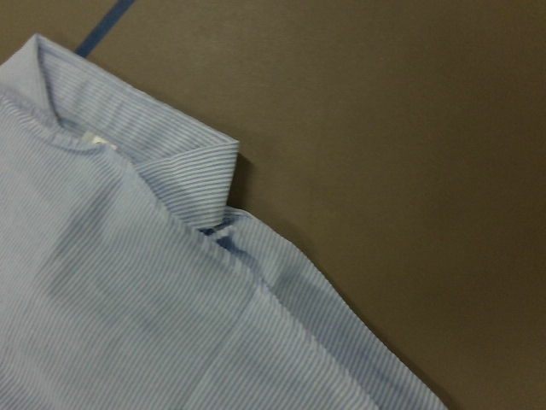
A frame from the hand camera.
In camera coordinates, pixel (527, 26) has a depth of 206 mm.
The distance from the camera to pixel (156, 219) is 222 mm.
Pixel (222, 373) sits 200 mm from the camera.
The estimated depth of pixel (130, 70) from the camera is 248 mm.
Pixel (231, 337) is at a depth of 204 mm.
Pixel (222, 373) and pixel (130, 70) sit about 188 mm from each other.
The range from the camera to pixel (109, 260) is 230 mm.
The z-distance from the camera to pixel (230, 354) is 202 mm.
